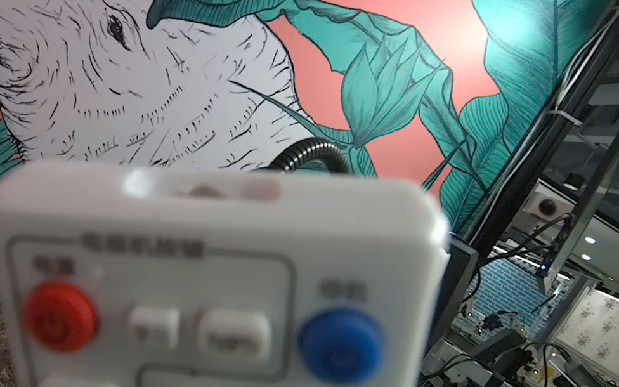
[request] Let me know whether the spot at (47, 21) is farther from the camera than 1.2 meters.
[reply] no
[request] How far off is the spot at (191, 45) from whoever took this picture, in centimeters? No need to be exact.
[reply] about 69 centimeters
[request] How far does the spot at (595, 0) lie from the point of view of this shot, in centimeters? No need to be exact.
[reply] about 83 centimeters
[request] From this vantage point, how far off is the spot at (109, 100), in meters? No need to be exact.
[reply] about 0.68 meters
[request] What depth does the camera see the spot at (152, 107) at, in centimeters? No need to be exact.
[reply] about 69 centimeters
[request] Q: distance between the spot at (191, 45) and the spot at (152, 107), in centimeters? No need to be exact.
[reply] about 12 centimeters
